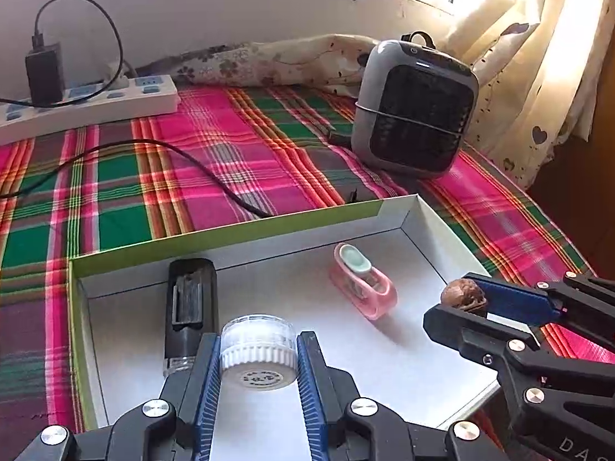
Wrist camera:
**Suppose a cable pulls the grey heater and the white ribbed lid toward the lens at the same speed. Does the white ribbed lid arrive first?**
Yes.

**After a horizontal flip (left swapped with right), which half of the image would the grey heater be in, right or left?**
Left.

**If something is placed just left of the white ribbed lid in the picture, is it on the side of the white ribbed lid that faces the brown walnut?**
No.

**To avoid crossing, the arm entering from the image's left edge should take which object, the grey heater or the white ribbed lid?**
The white ribbed lid.

**Cutting a taut straight cable from the camera to each object, which object, the grey heater or the brown walnut, gets the longer cable?**
The grey heater.

